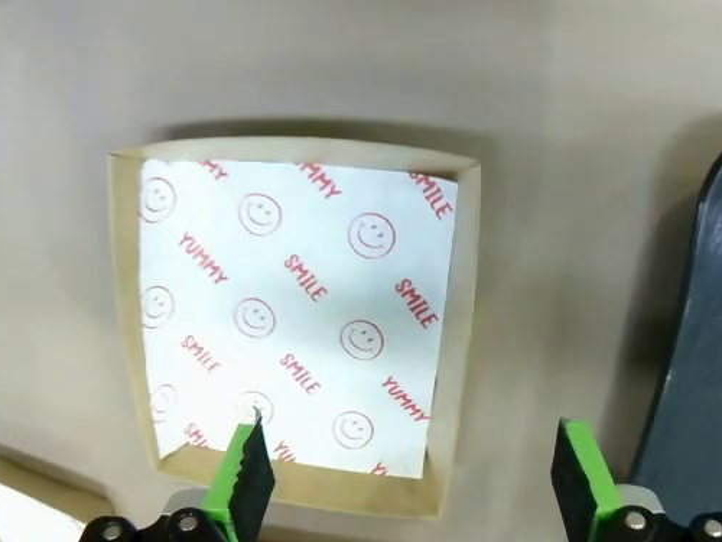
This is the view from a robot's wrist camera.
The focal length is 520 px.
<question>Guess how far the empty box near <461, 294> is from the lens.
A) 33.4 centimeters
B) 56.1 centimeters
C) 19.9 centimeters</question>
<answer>C) 19.9 centimeters</answer>
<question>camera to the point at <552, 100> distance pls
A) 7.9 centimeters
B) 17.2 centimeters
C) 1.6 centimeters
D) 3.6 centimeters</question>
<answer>B) 17.2 centimeters</answer>
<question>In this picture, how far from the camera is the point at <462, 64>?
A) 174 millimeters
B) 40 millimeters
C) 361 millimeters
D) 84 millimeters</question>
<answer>A) 174 millimeters</answer>
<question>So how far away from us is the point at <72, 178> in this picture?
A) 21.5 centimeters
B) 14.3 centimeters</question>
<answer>A) 21.5 centimeters</answer>
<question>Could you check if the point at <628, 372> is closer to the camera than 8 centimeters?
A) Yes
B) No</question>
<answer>B) No</answer>
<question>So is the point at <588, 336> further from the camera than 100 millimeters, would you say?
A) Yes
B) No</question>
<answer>A) Yes</answer>
